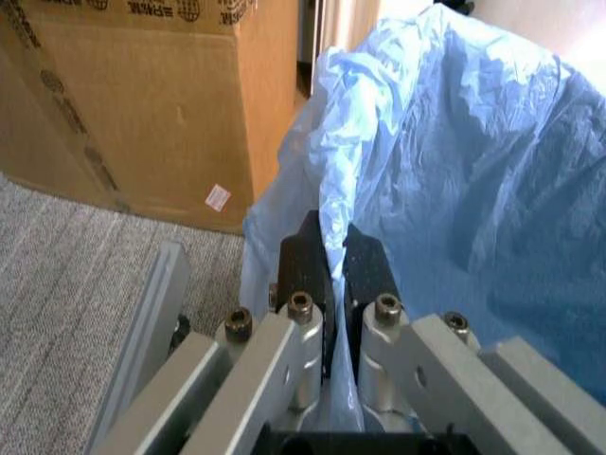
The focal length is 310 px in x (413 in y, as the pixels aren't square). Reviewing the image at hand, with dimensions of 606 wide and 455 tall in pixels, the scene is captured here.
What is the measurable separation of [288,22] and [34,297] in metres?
0.543

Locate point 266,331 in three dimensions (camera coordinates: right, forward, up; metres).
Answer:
(-0.009, 0.079, -0.019)

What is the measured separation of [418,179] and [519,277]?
9.4 centimetres

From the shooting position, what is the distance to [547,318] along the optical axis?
0.692 feet

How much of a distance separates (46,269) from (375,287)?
62.4 centimetres

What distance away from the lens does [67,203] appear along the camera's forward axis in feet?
1.916

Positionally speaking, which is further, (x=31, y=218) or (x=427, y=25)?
(x=31, y=218)

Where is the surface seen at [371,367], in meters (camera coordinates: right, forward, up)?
(0.021, 0.090, -0.030)

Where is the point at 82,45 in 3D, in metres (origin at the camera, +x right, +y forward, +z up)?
(-0.255, 0.356, 0.163)

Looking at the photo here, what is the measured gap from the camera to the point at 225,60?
350mm

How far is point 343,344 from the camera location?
0.327 ft

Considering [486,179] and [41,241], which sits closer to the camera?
[486,179]

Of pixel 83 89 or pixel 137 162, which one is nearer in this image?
pixel 83 89

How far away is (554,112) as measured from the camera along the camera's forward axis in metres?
0.167

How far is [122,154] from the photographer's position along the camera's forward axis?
1.530 ft

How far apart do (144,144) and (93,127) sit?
0.239ft

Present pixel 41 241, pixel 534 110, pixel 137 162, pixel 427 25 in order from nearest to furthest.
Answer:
pixel 427 25
pixel 534 110
pixel 137 162
pixel 41 241

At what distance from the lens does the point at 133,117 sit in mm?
416

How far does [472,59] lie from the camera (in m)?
0.154

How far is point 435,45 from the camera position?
151mm

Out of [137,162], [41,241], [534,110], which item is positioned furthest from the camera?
[41,241]

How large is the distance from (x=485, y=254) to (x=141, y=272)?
51.0cm

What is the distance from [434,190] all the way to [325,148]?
4.33 inches
